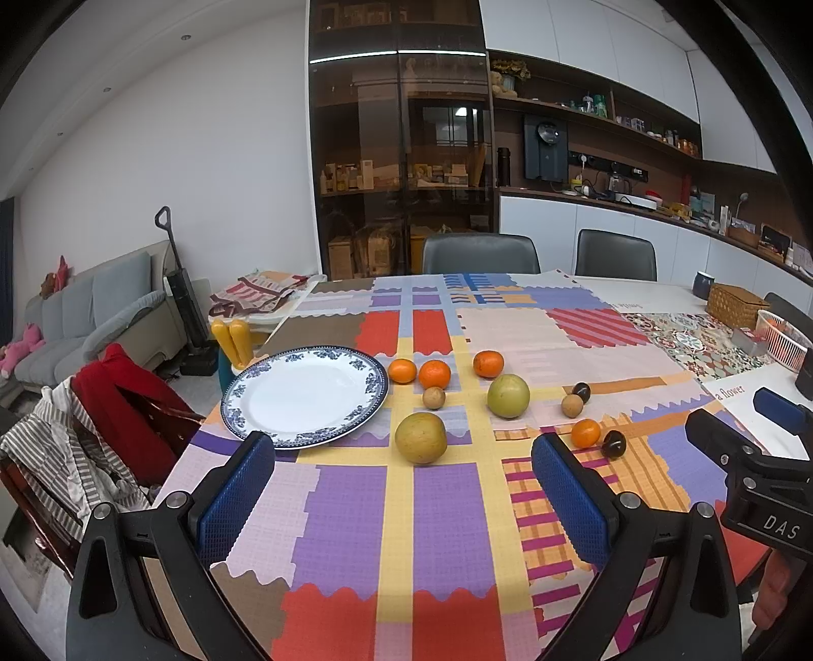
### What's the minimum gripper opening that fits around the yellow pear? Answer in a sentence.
That'd be about 2 in.

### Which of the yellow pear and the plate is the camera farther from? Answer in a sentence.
The plate is more distant.

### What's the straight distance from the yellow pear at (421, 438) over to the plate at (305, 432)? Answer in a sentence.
The distance is about 5 in.

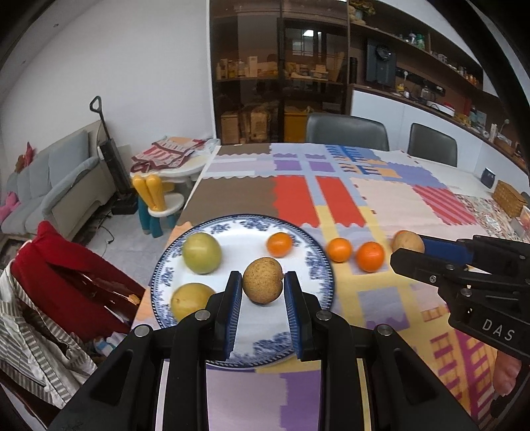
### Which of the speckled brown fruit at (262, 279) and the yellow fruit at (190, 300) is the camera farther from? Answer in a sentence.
The yellow fruit is more distant.

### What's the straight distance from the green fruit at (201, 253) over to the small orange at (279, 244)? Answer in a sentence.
The distance is about 4 in.

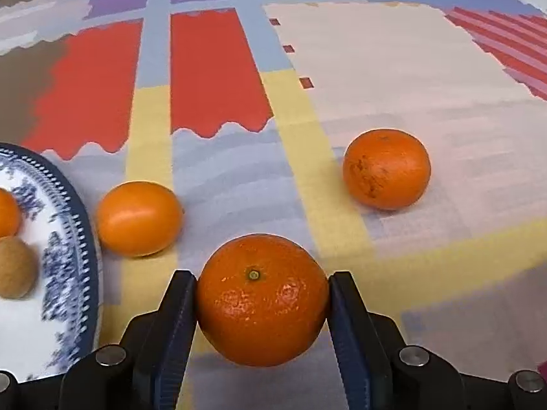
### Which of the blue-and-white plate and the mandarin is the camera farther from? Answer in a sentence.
The blue-and-white plate is more distant.

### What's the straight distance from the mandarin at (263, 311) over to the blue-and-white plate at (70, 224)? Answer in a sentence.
The distance is about 4 in.

